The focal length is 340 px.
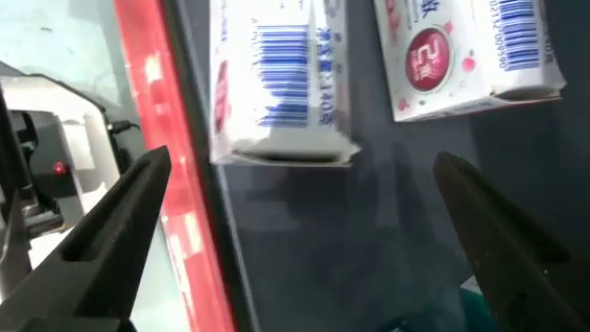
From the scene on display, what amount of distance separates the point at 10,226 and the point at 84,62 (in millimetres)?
887

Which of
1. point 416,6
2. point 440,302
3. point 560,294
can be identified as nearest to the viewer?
point 560,294

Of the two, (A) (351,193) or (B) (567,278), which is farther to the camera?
(A) (351,193)

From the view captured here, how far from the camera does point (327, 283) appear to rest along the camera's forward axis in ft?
0.63

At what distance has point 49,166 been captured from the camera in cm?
81.9

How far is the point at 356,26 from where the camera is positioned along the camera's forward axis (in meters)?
0.19

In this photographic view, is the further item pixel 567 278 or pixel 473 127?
pixel 473 127

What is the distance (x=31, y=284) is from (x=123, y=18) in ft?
0.50

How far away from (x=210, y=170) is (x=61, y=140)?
86.1cm

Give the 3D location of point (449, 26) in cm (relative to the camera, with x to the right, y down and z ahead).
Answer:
(6.8, -6.2, 15.5)

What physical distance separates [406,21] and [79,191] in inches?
34.13

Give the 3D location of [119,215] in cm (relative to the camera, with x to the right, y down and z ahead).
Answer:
(-4.7, 1.3, 8.9)

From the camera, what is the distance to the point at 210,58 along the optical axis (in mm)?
160

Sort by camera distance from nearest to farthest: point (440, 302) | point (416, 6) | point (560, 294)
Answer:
point (560, 294) → point (416, 6) → point (440, 302)

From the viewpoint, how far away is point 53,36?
963 millimetres

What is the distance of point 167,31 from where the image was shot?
0.16 meters

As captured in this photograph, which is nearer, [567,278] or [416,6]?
[567,278]

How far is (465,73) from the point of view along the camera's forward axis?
0.15m

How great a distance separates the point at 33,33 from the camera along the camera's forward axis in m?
0.95

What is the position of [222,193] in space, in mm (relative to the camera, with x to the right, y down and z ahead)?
(-36, 14, 170)

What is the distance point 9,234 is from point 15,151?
136 mm

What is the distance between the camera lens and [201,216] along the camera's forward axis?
0.17 m

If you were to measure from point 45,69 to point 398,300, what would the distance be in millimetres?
1137
